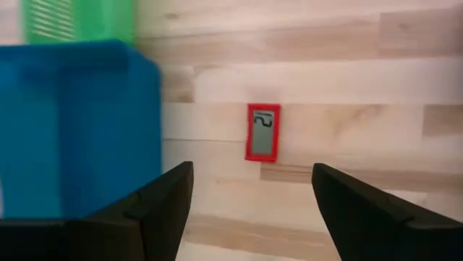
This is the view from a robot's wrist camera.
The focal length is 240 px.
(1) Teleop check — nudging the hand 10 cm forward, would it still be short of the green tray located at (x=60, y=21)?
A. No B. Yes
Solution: B
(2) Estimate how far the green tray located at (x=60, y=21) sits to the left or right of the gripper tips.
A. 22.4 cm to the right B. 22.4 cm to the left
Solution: B
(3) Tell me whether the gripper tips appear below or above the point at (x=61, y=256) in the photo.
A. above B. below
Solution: A
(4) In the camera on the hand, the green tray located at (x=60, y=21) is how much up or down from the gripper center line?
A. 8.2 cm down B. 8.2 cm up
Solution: B
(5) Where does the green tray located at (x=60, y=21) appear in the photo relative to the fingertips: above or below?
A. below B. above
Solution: B
